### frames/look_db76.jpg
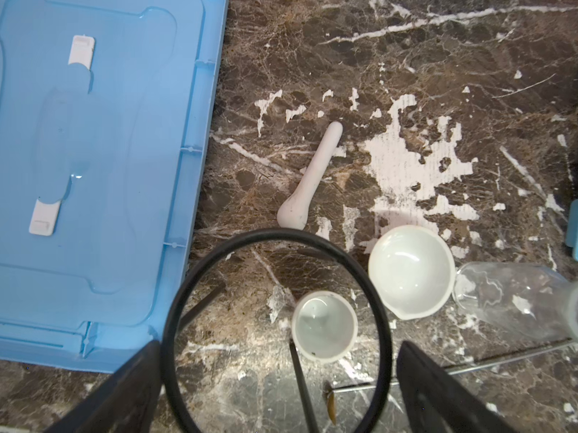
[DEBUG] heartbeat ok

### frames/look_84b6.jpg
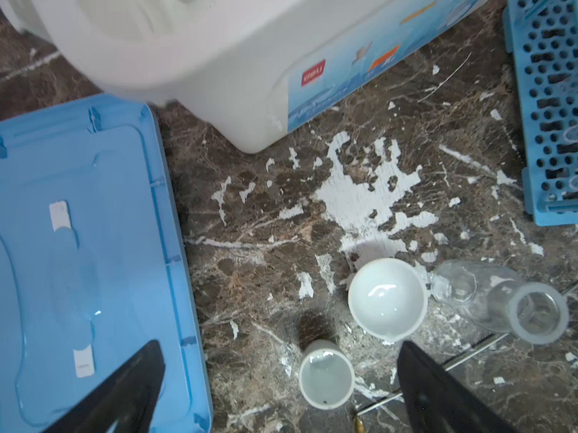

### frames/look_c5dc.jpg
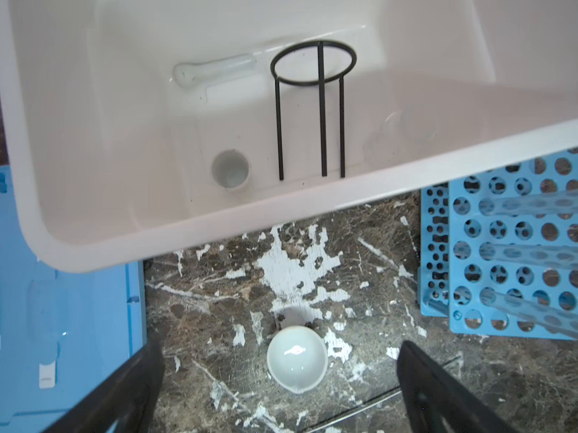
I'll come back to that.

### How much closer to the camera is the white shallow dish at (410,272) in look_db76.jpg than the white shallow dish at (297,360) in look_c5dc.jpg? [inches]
3.0

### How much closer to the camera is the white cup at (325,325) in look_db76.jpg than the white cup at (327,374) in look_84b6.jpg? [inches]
1.4

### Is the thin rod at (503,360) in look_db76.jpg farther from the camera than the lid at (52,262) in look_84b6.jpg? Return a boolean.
False

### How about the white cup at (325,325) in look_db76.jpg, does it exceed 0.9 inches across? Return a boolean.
True

